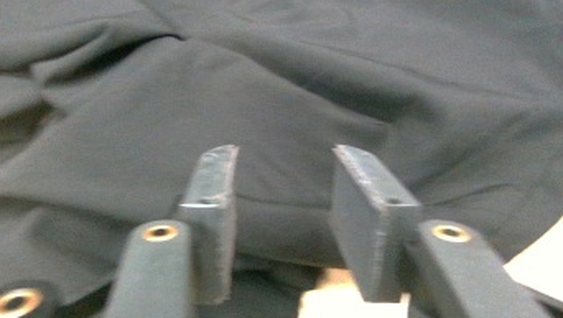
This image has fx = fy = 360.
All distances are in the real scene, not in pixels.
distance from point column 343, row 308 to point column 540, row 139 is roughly 143 millimetres
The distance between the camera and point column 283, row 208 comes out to 181 millimetres.
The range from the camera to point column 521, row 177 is 195 millimetres.
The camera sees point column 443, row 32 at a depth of 240 millimetres.
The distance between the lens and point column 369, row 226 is 82 millimetres.
